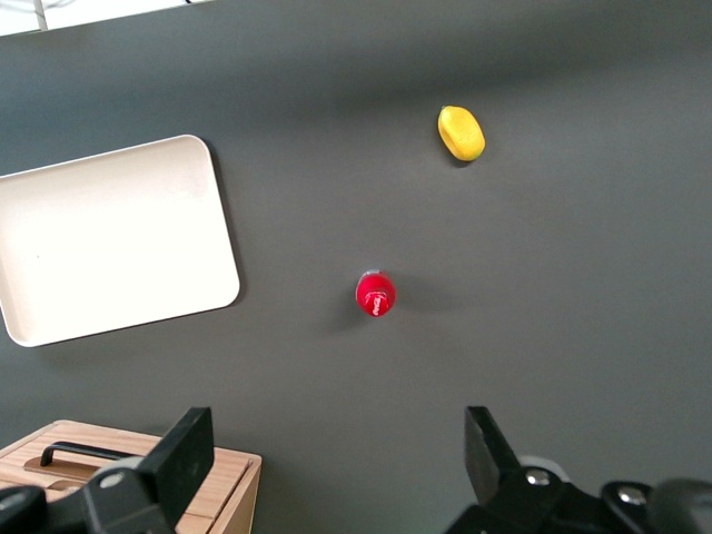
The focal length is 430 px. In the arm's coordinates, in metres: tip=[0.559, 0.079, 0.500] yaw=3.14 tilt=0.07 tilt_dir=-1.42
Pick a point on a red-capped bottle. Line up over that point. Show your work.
Red-capped bottle: pixel (374, 289)
Spot straight below the gripper: (358, 294)
Gap right in the image ≈ 0.019 m
Gap up in the image ≈ 0.008 m
Image right, in the arm's axes = (cos(yaw), sin(yaw)) = (cos(3.14), sin(3.14)) = (-1.000, 0.002)
Image up, in the arm's axes = (-sin(yaw), cos(yaw)) = (-0.002, -1.000)
Move = gap right · image right + gap up · image up = 0.019 · (-1.000, 0.002) + 0.008 · (-0.002, -1.000) = (-0.019, -0.008) m
Target = tip + move = (0.559, 0.079) + (-0.019, -0.008) = (0.540, 0.071) m
Length of the move = √((-0.019)² + (-0.008)²) = 0.021 m
Already lined up (within 0.02 m)? 0.021 ≥ 0.02, so no
